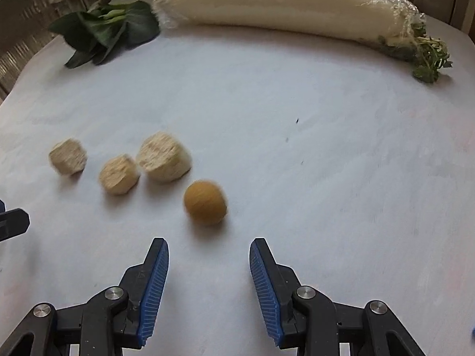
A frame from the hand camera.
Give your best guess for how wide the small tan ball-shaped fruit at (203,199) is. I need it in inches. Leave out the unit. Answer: 0.9
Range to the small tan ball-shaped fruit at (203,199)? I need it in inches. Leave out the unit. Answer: 5.1
